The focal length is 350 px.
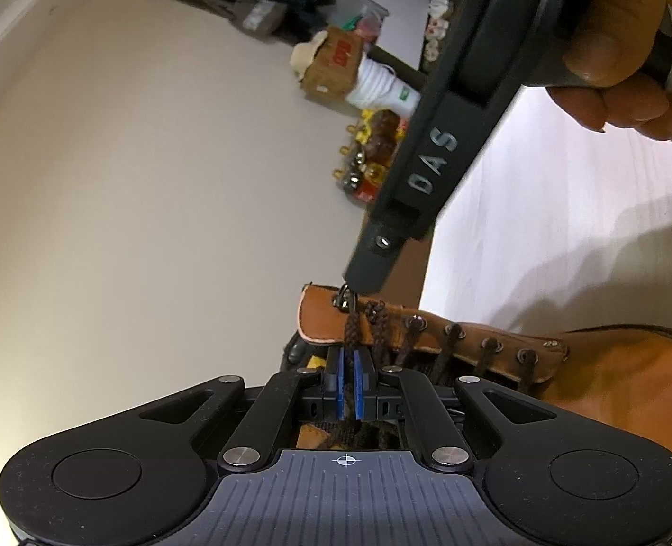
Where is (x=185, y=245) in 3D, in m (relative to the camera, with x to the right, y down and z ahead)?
(-0.722, -0.129, 1.599)

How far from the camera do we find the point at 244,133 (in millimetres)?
1782

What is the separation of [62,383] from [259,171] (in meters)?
1.489

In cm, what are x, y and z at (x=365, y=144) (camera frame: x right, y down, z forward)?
(15.2, -66.7, 176.8)

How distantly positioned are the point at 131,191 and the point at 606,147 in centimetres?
178.8

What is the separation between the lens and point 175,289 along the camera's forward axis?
155.9 cm

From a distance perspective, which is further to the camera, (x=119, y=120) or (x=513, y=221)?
(x=119, y=120)

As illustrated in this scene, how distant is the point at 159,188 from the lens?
156.3 cm

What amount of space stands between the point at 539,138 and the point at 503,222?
3.82 inches

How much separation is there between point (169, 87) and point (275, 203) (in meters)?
0.907

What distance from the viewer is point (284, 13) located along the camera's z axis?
180.5 centimetres

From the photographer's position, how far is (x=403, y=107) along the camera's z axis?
1.913 m

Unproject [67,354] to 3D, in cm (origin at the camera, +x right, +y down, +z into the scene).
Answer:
(-125.0, 38.8, 127.6)

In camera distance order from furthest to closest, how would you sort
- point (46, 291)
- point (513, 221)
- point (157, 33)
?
point (157, 33) → point (46, 291) → point (513, 221)

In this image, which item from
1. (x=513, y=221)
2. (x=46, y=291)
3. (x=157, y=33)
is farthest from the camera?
(x=157, y=33)

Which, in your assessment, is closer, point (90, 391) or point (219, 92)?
point (90, 391)

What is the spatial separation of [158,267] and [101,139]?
74.3cm

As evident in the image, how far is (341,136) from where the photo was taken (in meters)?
2.038

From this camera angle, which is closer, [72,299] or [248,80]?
[72,299]

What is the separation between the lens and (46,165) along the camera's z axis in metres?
1.272

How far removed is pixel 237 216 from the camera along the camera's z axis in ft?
5.678

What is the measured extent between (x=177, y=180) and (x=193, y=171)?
0.095 m

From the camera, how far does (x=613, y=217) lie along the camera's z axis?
0.212m
